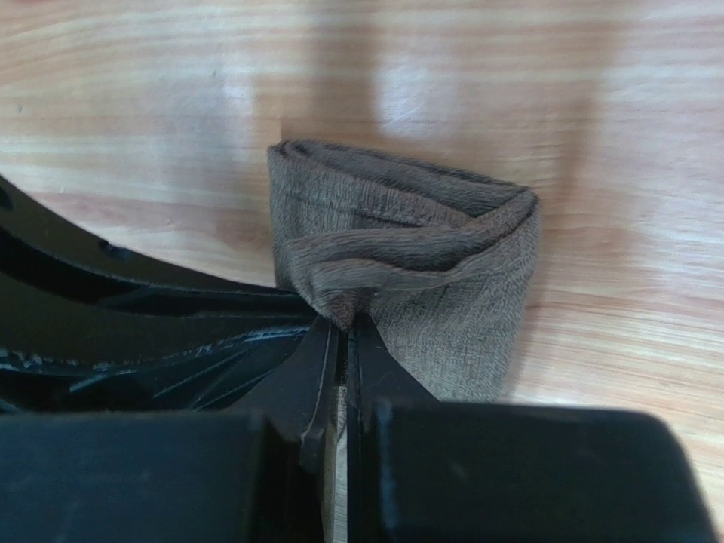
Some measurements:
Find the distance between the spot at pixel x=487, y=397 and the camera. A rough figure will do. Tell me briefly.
18 cm or so.

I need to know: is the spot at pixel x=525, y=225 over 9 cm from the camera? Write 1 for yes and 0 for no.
1

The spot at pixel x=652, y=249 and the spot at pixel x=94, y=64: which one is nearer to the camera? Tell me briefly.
The closer one is the spot at pixel x=652, y=249.

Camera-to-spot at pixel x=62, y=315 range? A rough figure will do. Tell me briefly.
Around 11 cm.

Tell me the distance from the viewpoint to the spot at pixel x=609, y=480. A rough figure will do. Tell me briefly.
About 3 cm from the camera.

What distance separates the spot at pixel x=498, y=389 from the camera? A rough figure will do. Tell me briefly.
It's 18 cm away.

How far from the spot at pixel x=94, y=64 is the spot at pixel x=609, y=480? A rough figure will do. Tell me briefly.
Looks like 22 cm.

